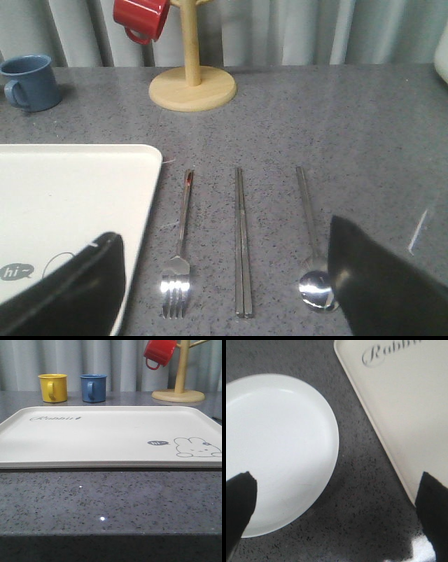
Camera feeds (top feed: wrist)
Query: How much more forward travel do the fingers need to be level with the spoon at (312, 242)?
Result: Approximately 19.4cm.
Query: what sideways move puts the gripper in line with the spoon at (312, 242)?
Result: Right by 8.5cm.
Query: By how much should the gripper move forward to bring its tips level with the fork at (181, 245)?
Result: Approximately 19.2cm.
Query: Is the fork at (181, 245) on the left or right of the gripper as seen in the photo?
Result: Left.
